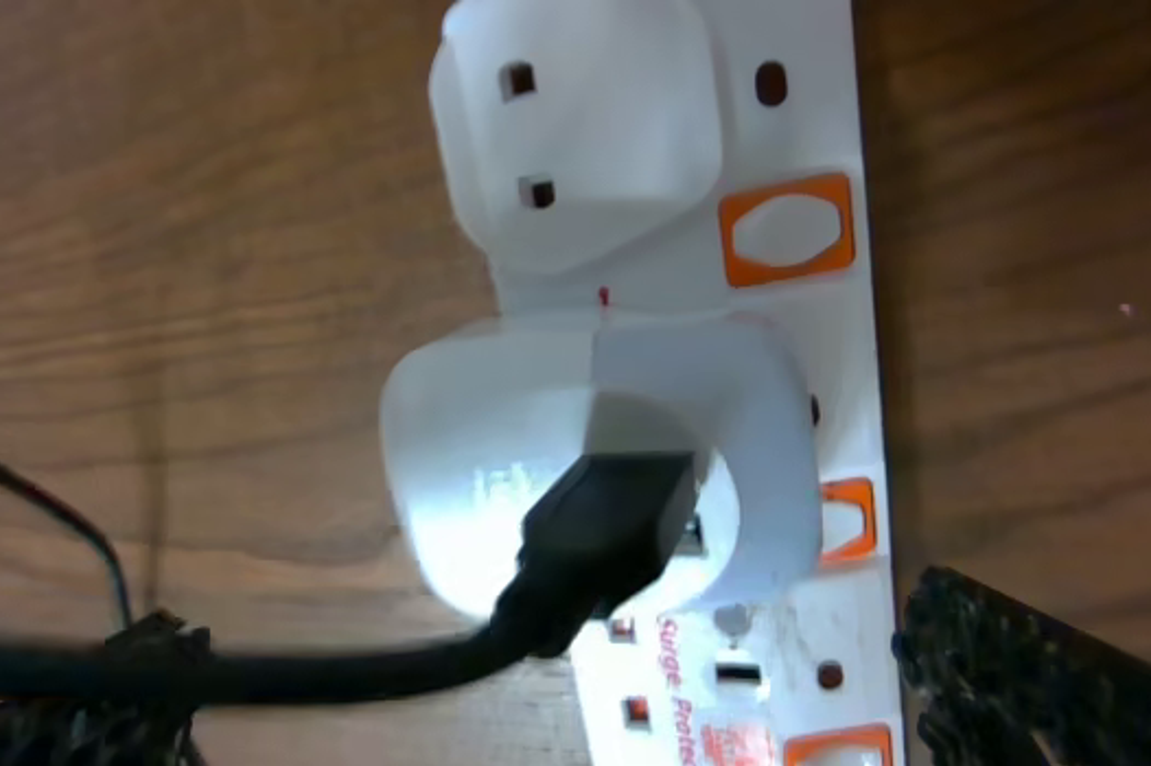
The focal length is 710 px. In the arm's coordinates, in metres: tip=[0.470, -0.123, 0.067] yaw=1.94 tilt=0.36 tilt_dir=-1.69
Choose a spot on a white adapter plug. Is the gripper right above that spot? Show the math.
White adapter plug: at (480, 480)
Going straight down, the gripper lands at: (623, 457)
Gap right in the image ≈ -0.012 m
Gap up in the image ≈ 0.016 m, ignoring height (the point only appears below the landing spot because of the viewpoint)
Image right, in the arm's axes = (cos(yaw), sin(yaw)) = (cos(1.94), sin(1.94)) = (-0.361, 0.933)
Image up, in the arm's axes = (-sin(yaw), cos(yaw)) = (-0.933, -0.361)
Move = gap right × image right + gap up × image up = -0.012 × (-0.361, 0.933) + 0.016 × (-0.933, -0.361) = (-0.011, -0.017) m
New position = tip + move = (0.470, -0.123) + (-0.011, -0.017) = (0.459, -0.140) m
Length of the move = √((-0.011)² + (-0.017)²) = 0.02025 m
Lined up (within 0.02 m)? 0.02025 ≥ 0.02, so no
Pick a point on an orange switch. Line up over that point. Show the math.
Orange switch: at (845, 519)
Going straight down, the gripper lands at: (623, 457)
Gap right in the image ≈ 0.046 m
Gap up in the image ≈ 0.002 m
Image right, in the arm's axes = (cos(yaw), sin(yaw)) = (cos(1.94), sin(1.94)) = (-0.361, 0.933)
Image up, in the arm's axes = (-sin(yaw), cos(yaw)) = (-0.933, -0.361)
Move = gap right × image right + gap up × image up = 0.046 × (-0.361, 0.933) + 0.002 × (-0.933, -0.361) = (-0.018, 0.042) m
New position = tip + move = (0.470, -0.123) + (-0.018, 0.042) = (0.452, -0.081) m
Length of the move = √((-0.018)² + 0.042²) = 0.046 m
Lined up before the move (within 0.02 m)? 0.046 ≥ 0.02, so no
